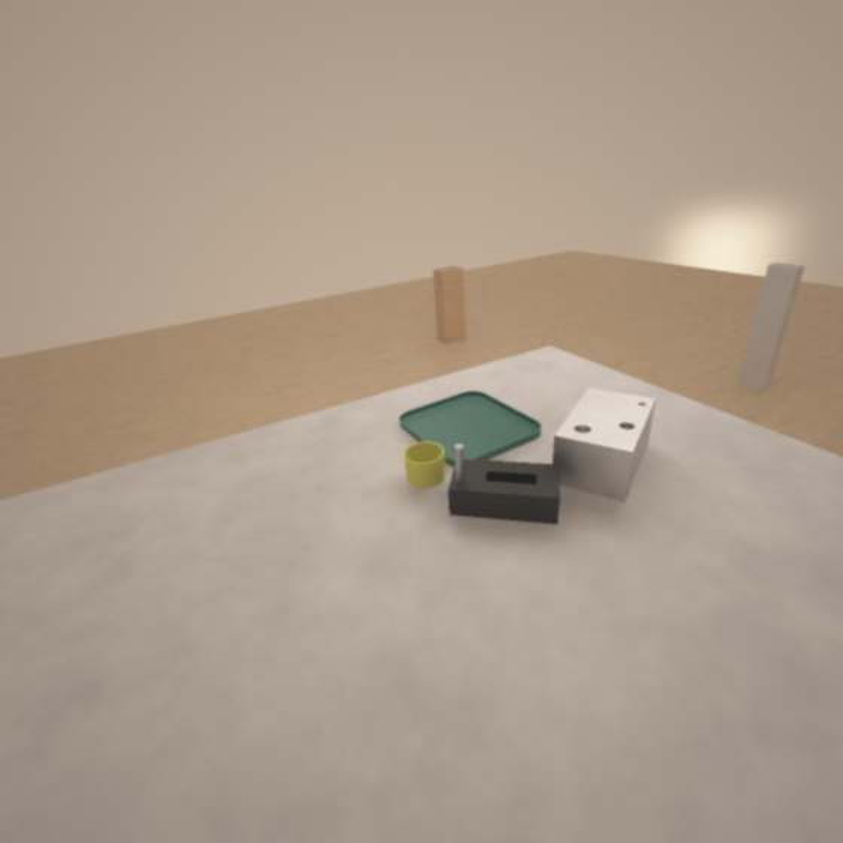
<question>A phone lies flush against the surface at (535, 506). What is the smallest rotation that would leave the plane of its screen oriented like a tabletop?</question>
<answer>Approx. 90°</answer>
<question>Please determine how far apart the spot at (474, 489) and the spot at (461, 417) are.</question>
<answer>Approx. 21.7 cm</answer>
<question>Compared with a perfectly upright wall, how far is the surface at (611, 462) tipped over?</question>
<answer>Approx. 0°</answer>
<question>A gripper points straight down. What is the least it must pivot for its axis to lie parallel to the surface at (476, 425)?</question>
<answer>Approx. 90°</answer>
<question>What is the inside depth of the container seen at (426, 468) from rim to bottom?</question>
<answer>Approx. 3.1 cm</answer>
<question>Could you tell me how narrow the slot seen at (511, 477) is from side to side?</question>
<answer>Approx. 1.9 cm</answer>
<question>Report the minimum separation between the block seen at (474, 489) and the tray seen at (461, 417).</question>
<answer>Approx. 2.9 cm</answer>
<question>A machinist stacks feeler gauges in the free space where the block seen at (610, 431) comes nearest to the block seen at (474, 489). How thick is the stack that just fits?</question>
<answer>Approx. 0.8 cm</answer>
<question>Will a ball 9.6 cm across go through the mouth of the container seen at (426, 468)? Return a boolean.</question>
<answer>False</answer>
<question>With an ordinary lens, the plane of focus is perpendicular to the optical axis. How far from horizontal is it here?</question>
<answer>Approx. 62°</answer>
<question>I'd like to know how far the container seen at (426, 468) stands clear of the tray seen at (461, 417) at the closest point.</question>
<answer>Approx. 1.2 cm</answer>
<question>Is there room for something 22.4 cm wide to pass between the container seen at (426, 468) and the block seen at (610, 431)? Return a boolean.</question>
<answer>False</answer>
